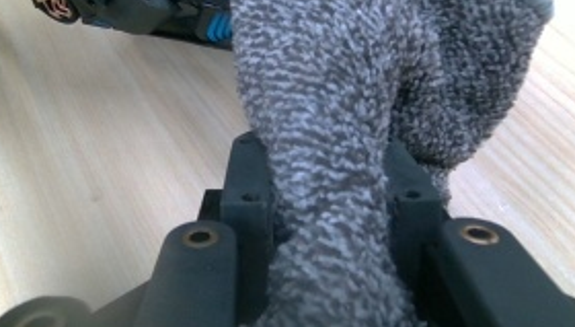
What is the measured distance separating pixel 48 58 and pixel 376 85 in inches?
7.49

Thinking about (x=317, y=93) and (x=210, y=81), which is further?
(x=210, y=81)

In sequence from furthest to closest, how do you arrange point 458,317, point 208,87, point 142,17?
point 208,87 → point 142,17 → point 458,317

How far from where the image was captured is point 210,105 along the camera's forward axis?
20.0cm

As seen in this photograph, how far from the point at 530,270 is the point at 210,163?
5.53 inches

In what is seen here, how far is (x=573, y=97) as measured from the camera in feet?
0.642

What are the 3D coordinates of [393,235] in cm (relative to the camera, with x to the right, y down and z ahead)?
(1.9, 1.3, 8.0)

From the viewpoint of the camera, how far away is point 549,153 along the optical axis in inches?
7.28

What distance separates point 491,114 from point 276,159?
0.059 meters

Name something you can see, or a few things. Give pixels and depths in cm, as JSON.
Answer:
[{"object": "grey terry cloth", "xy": [372, 56], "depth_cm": 9.0}]

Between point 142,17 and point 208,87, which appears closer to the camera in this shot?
point 142,17

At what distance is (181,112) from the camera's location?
0.199 meters

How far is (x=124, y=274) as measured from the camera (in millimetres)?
168

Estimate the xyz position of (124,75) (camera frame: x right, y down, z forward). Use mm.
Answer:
(-79, -43, 210)

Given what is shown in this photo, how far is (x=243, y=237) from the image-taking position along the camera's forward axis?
0.244 feet

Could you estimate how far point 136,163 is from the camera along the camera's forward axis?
0.619 ft

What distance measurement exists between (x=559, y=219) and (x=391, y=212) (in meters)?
0.126

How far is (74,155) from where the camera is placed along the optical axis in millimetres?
191
